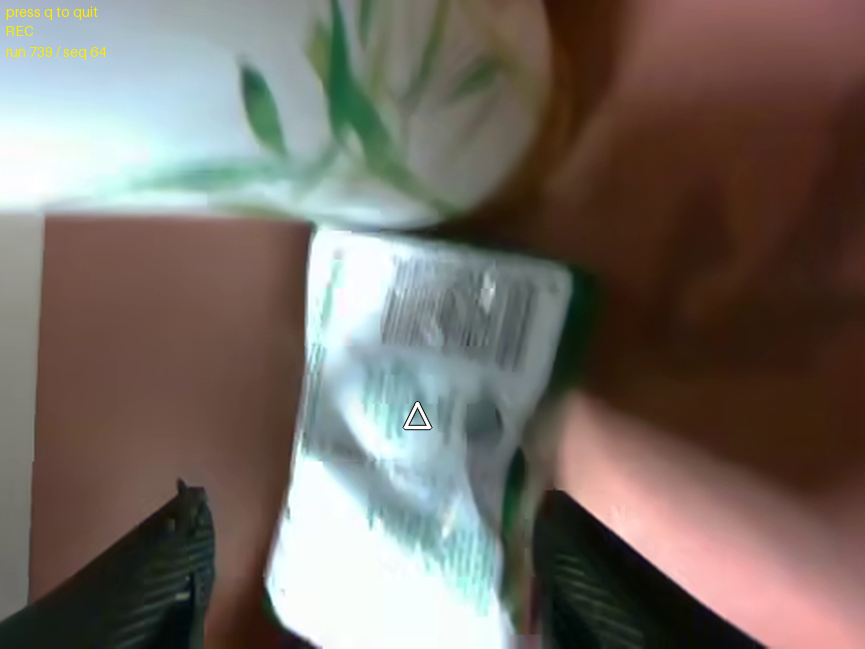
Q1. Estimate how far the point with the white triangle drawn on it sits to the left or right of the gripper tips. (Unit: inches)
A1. right by 0.3 inches

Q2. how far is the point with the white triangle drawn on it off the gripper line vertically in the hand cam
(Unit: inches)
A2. up by 0.3 inches

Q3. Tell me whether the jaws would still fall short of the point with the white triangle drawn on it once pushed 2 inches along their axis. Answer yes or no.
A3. no

